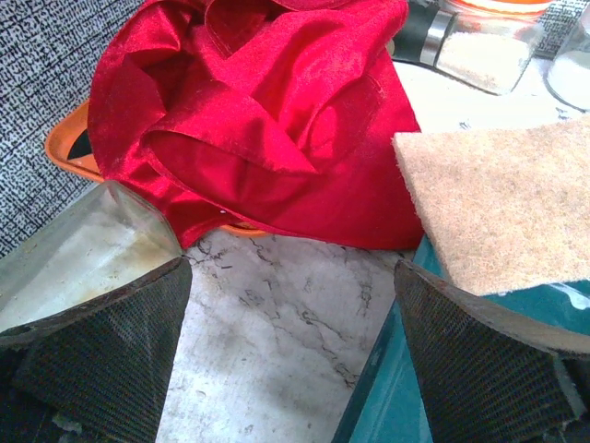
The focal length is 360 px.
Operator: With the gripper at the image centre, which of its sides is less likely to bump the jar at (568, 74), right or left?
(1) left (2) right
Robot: 1
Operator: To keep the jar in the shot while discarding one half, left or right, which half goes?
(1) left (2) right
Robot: 1
